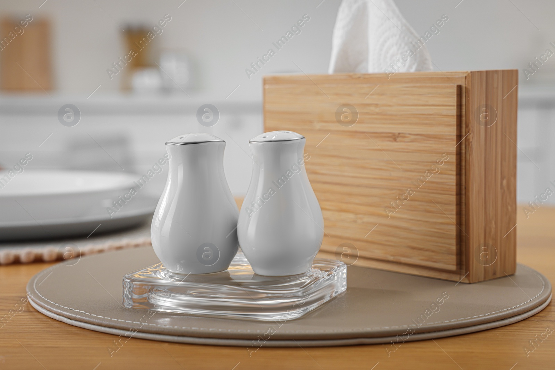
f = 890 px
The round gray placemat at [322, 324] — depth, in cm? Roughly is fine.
Roughly 52 centimetres.
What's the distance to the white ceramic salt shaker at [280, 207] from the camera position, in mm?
About 548 millimetres.
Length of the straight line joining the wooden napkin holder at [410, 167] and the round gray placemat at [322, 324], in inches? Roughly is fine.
Straight line: 7 inches.
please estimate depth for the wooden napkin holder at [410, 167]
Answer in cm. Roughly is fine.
About 66 centimetres.
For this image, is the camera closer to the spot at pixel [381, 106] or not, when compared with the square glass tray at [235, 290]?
No
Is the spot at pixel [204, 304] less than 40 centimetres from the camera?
No
